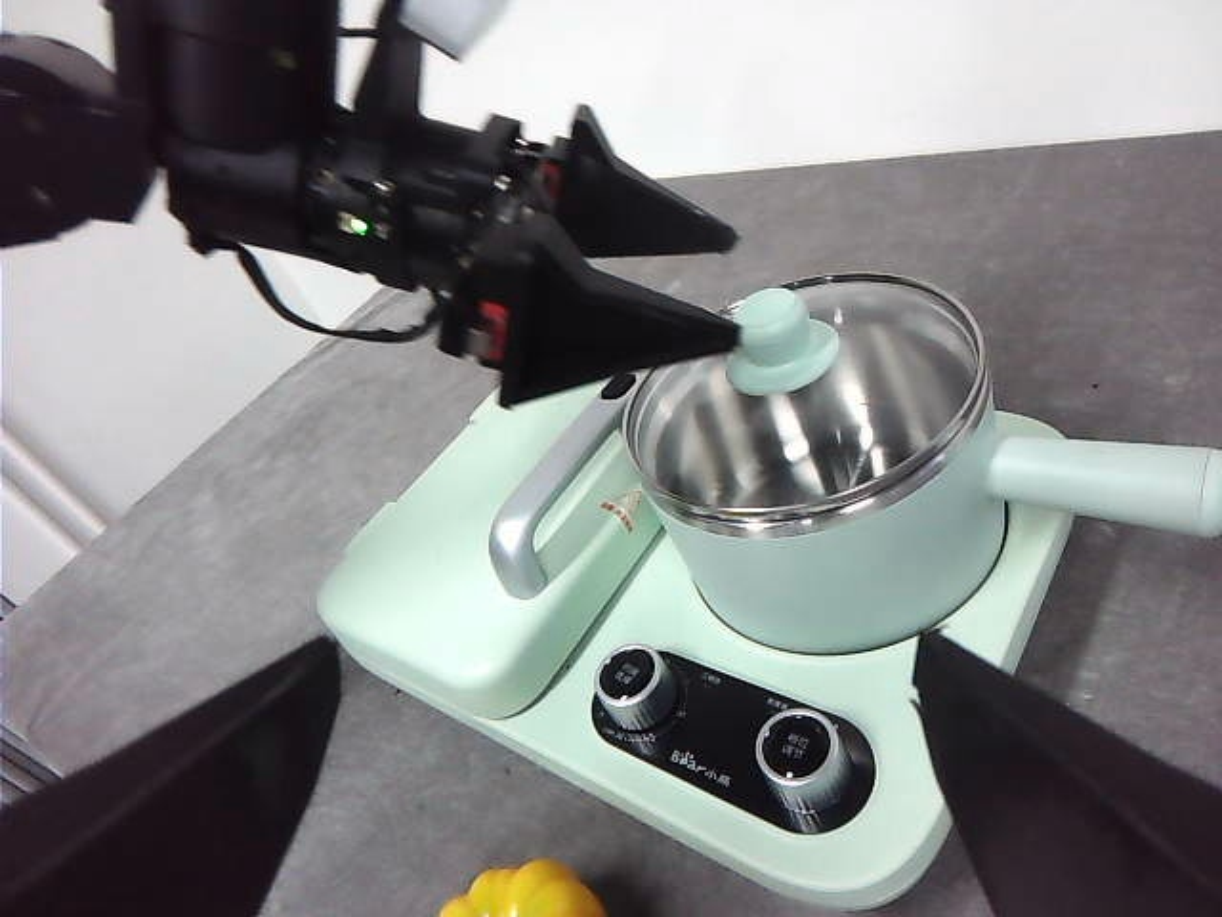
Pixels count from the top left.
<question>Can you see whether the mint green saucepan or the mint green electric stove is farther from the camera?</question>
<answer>The mint green electric stove</answer>
